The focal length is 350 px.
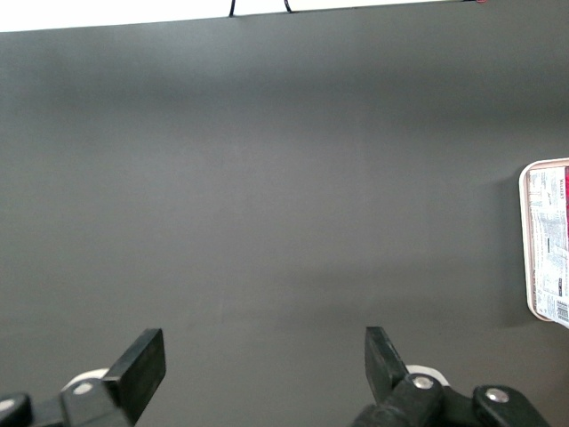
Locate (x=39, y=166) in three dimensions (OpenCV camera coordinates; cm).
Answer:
(-41.7, -8.6, 57.7)

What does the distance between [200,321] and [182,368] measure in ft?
0.302

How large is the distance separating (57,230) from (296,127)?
0.441m

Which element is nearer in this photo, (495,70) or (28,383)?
(495,70)

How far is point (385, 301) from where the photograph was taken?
0.587 metres

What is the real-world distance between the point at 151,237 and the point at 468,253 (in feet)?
1.758

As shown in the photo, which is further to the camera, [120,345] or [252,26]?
[120,345]

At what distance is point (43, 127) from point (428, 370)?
752mm

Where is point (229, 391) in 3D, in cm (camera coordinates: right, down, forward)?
(-10.1, 30.6, 60.5)

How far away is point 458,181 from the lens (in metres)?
0.569

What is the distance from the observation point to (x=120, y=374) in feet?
0.346

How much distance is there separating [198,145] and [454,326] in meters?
0.531

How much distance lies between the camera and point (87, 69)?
56.6 centimetres

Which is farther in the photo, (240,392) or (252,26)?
(240,392)

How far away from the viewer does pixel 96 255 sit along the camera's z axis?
0.586 meters

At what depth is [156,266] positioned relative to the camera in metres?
0.586

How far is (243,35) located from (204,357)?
546mm

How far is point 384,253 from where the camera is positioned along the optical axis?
22.84 inches

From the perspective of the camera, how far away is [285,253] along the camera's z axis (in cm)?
58.2

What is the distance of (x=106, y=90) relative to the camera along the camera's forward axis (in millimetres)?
568

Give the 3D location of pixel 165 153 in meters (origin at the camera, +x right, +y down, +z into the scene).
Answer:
(-0.202, -0.108, 0.573)
